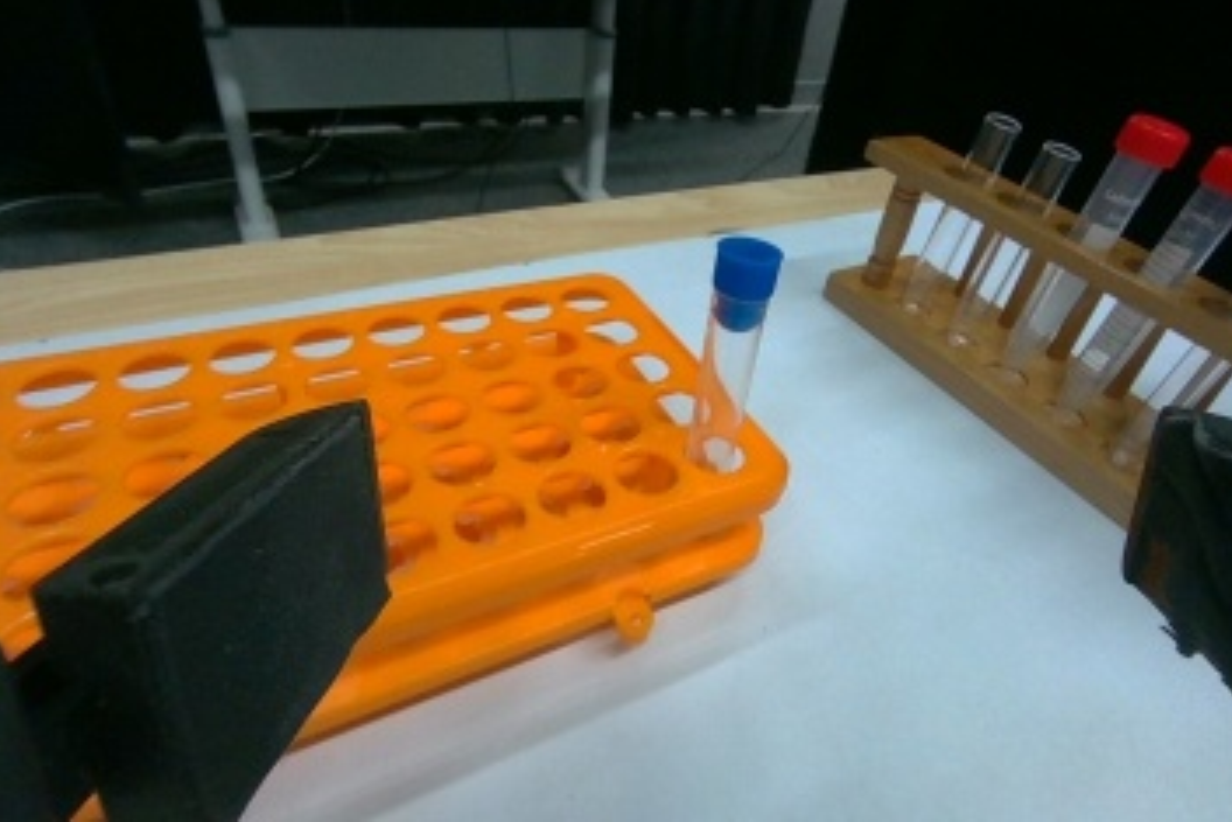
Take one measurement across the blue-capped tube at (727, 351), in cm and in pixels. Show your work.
True size ≈ 1.5 cm
Edge pixels: (704, 347), (759, 358)
Size in pixels = sqrt((759 - 704)^2 + (358 - 347)^2) = 56 px
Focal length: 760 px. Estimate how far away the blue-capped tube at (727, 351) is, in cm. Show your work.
Depth = focal length * true size / size in pixels = 760 * 1.5 / 56 = 20.4 cm
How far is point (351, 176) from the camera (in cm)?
180.6
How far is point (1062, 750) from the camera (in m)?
0.216
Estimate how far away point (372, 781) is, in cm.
18.4
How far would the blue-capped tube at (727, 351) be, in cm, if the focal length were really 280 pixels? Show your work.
Depth = focal length * true size / size in pixels = 280 * 1.5 / 56 = 7.5 cm
